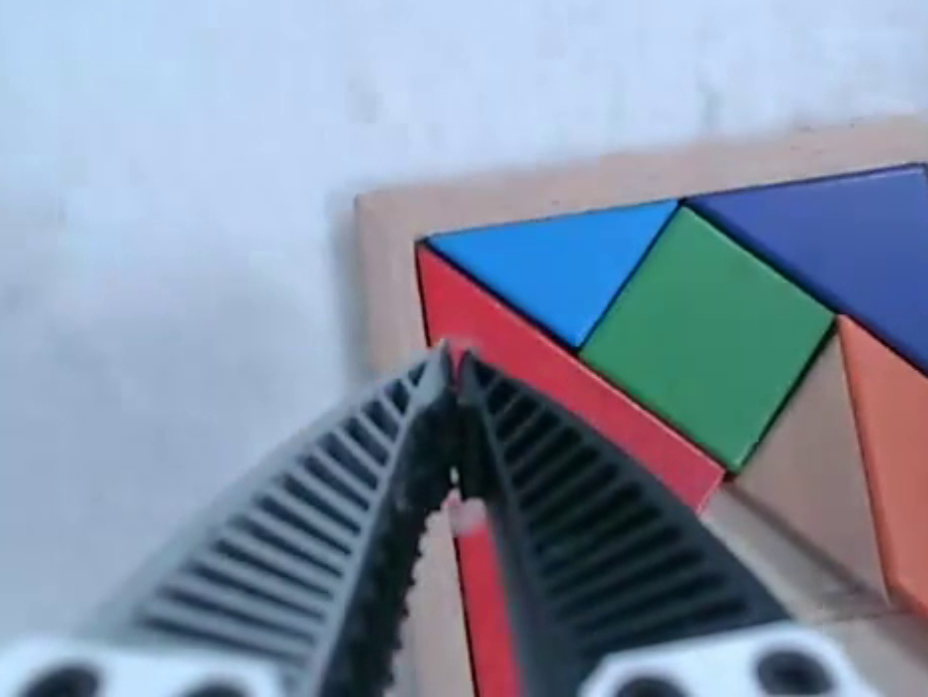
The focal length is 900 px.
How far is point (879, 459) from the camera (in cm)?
15.8
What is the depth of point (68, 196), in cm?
16.7
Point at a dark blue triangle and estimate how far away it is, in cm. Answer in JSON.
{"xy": [855, 237], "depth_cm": 16.6}
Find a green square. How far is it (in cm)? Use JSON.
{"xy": [709, 337], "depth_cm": 16.0}
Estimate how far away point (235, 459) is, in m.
0.159
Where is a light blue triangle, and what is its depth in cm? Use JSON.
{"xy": [558, 267], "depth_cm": 16.1}
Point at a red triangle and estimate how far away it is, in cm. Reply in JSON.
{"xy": [461, 313], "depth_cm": 15.8}
